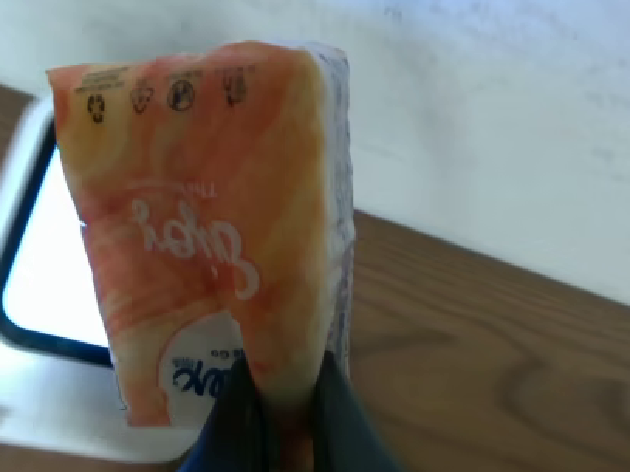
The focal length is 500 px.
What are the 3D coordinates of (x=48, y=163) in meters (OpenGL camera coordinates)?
(-0.087, 0.024, -0.157)

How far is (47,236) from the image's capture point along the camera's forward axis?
0.508ft

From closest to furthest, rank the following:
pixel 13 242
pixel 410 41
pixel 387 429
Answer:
pixel 13 242, pixel 410 41, pixel 387 429

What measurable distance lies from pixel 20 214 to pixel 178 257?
0.311 ft

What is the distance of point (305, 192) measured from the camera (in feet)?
0.25

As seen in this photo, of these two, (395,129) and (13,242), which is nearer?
(13,242)

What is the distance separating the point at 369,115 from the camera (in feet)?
0.79

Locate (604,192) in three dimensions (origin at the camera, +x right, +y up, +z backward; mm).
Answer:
(153, 23, -277)

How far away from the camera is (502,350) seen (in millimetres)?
334

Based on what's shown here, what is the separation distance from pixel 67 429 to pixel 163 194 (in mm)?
112

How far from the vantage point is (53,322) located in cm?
15.3

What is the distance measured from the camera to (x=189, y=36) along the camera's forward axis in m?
0.21

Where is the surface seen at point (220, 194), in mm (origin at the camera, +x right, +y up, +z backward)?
(-15, 7, -78)

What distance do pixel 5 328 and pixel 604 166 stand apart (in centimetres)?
27.0

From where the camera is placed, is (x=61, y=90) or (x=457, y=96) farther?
(x=457, y=96)

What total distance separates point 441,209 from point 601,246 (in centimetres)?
10.7

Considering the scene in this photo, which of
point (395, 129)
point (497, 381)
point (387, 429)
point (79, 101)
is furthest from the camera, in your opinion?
point (497, 381)

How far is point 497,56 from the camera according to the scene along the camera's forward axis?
8.08 inches

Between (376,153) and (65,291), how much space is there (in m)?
0.17

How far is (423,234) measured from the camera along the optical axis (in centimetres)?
34.4

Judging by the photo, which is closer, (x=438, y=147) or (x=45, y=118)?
(x=45, y=118)

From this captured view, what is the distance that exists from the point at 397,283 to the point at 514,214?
80 millimetres

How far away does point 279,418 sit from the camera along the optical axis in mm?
85
